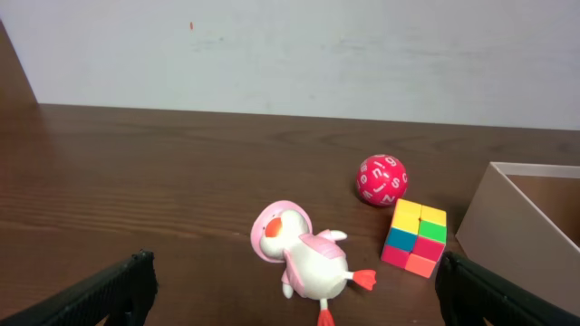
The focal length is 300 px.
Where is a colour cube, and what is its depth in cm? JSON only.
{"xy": [413, 248], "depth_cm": 27.8}
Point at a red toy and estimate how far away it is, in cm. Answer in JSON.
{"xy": [381, 177], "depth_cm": 34.5}
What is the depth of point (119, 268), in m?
0.08
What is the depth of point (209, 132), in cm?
53.3
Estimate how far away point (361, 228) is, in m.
0.34
